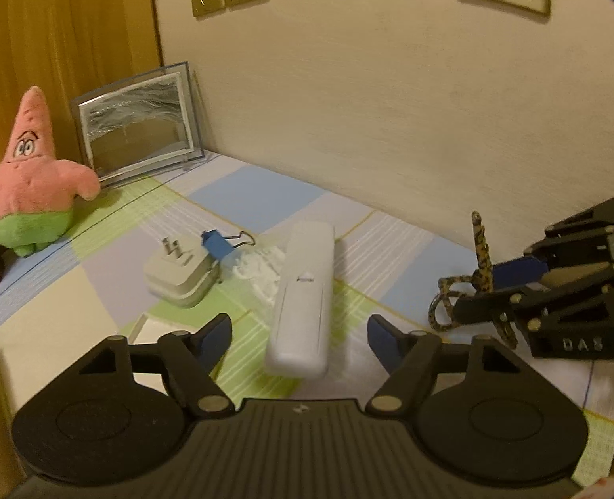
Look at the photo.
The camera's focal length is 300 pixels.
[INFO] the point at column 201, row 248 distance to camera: 25.6 cm
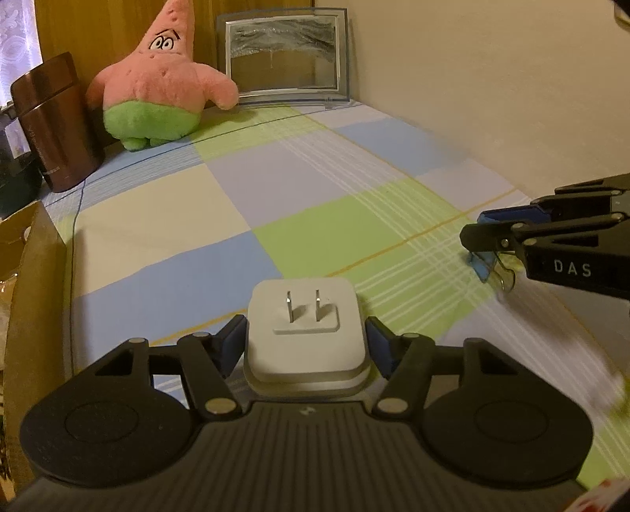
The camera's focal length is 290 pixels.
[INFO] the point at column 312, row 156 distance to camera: 31.6 cm
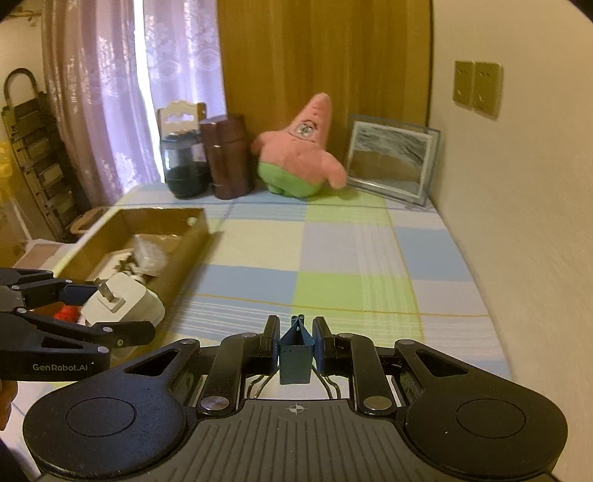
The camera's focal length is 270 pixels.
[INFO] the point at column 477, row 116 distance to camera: 33.9 cm
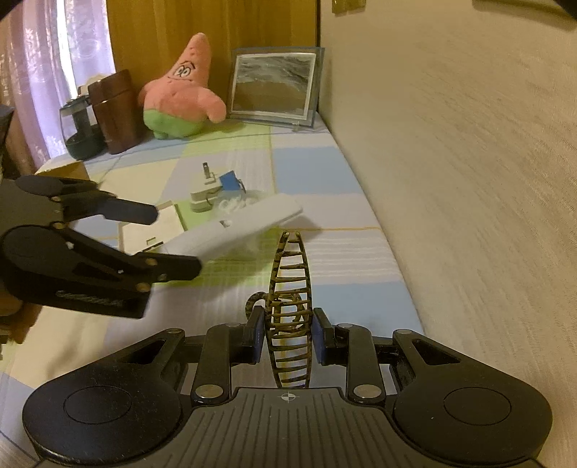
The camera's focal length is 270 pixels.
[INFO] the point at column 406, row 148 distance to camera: 22.1 cm
